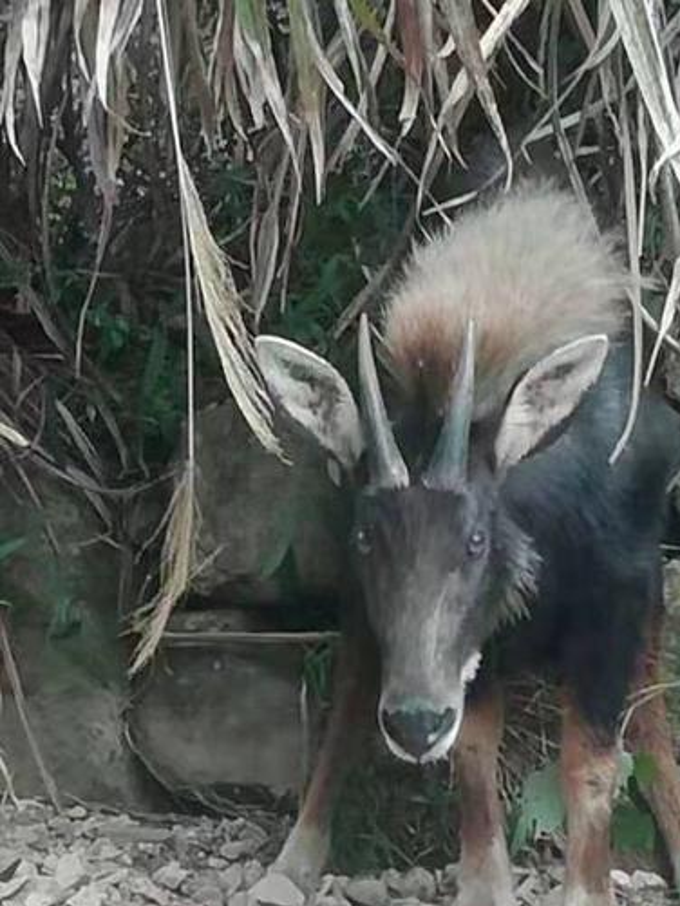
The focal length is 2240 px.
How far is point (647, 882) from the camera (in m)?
4.17
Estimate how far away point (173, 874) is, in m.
4.09
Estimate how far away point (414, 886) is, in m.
4.09
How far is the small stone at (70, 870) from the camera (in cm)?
404.3
